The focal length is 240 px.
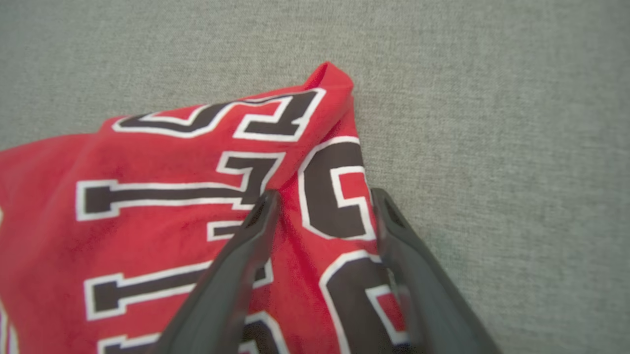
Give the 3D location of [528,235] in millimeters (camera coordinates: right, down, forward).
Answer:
(78, 21, 84)

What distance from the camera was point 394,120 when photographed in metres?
0.101

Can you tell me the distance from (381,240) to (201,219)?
0.073m

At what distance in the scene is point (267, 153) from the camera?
0.094 metres

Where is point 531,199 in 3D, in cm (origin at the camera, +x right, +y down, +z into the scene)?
(8.1, 0.8, 8.6)

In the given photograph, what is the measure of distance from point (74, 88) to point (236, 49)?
0.115 metres

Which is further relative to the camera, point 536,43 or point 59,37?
point 59,37

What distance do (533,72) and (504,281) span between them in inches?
3.34

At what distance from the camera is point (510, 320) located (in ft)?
0.267

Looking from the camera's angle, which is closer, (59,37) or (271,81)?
(271,81)

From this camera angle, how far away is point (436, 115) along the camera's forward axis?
0.098m

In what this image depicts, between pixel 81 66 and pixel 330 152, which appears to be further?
pixel 81 66

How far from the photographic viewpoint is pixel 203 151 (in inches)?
3.84

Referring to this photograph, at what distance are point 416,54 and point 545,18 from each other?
6.0 cm

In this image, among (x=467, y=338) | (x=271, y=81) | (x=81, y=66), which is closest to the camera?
(x=467, y=338)

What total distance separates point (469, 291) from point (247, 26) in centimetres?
15.8

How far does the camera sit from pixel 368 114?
0.339ft

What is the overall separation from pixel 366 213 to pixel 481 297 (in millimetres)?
50

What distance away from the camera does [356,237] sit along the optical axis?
0.089 meters

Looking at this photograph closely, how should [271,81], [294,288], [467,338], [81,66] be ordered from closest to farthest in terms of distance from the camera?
[467,338]
[294,288]
[271,81]
[81,66]

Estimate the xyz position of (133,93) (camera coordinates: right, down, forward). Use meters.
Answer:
(-0.103, -0.048, 0.134)

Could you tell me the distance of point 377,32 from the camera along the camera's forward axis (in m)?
0.110

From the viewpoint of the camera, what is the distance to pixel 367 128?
0.103 metres
